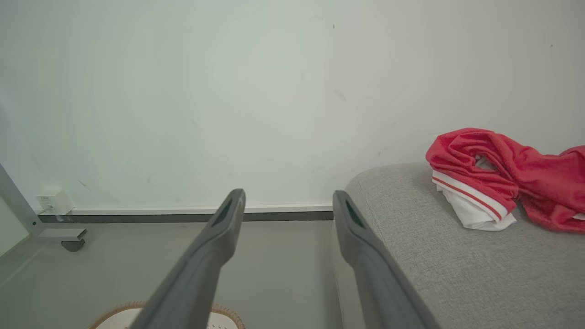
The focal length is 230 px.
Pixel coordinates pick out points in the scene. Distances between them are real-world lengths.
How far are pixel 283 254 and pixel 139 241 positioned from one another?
52.6 cm

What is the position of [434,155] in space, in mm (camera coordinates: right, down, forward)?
(199, -38, 306)

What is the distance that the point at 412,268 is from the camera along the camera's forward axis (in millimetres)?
251

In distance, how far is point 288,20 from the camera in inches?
20.56

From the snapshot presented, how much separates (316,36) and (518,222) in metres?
0.540

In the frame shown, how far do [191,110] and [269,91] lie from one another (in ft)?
0.774

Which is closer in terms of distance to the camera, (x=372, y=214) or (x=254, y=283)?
(x=372, y=214)

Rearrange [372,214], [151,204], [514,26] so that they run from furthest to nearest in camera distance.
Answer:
1. [151,204]
2. [514,26]
3. [372,214]

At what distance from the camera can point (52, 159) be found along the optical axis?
74.0cm

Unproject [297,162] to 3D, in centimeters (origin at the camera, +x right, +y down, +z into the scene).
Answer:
(1.9, -6.4, 71.2)

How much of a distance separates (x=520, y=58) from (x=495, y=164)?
1.681 feet

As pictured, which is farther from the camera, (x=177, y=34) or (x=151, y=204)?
(x=151, y=204)

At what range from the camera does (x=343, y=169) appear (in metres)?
0.719

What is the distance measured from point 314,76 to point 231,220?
1.909 ft

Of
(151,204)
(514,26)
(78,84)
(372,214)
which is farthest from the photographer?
(151,204)

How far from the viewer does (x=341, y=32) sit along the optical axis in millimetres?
530

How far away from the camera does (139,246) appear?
29.95 inches

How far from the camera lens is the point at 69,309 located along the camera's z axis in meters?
0.568

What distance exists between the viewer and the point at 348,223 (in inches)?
3.38

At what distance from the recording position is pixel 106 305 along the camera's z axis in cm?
57.1

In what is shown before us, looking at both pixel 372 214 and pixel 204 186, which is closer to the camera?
pixel 372 214

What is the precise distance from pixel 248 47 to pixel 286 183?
1.339 ft

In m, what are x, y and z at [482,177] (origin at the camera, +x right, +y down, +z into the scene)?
(0.237, -0.007, 0.267)
